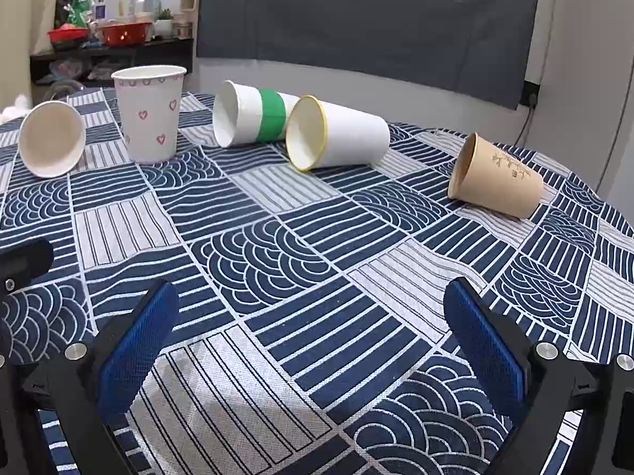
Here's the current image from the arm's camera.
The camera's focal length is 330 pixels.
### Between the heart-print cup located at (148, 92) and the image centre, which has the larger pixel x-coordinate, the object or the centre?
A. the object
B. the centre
B

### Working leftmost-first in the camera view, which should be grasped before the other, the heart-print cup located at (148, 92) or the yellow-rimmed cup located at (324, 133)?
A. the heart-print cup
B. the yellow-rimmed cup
A

